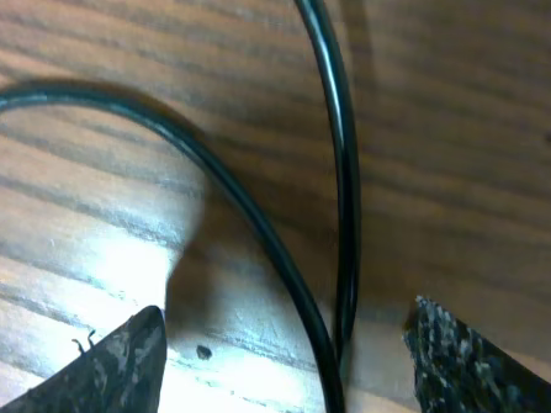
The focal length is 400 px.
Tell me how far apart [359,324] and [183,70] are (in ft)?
0.244

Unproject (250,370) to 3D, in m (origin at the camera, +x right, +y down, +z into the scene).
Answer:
(-0.006, 0.042, 0.103)

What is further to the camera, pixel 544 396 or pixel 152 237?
pixel 152 237

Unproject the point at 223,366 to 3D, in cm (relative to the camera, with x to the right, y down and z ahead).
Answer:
(-1.3, 4.1, 10.4)

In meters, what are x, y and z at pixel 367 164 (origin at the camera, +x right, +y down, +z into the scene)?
(0.022, -0.010, 0.093)

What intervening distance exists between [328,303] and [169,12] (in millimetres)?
77

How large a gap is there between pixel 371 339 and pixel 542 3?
0.283 ft

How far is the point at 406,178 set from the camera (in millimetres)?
93

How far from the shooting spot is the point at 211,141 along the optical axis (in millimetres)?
93

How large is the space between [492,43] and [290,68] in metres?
0.045

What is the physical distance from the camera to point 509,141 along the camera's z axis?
3.57 inches

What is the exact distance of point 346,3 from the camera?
8.7 centimetres

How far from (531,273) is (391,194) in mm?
40

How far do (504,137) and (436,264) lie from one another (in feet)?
0.109

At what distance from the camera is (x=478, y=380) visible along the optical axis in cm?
6.6

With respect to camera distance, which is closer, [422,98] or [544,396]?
[544,396]

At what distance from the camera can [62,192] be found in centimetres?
9.7

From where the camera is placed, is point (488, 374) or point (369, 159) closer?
point (488, 374)

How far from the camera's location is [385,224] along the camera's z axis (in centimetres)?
9.5

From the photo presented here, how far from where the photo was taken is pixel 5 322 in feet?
0.341

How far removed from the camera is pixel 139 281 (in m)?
0.100
